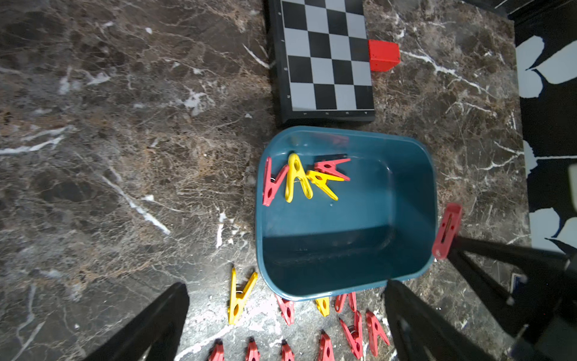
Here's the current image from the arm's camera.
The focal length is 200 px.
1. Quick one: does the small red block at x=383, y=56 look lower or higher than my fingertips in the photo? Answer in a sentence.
In the photo, the small red block at x=383, y=56 appears higher than the fingertips.
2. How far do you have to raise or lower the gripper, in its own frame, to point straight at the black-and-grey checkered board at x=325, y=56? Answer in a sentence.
Move 10 cm up.
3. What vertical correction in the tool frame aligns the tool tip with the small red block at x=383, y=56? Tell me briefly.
Should be 10 cm up.
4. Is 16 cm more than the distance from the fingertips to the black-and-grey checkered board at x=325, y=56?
No
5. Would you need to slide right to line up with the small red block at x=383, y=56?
Yes
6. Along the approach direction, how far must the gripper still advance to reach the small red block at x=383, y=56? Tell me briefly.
Estimated 28 cm.
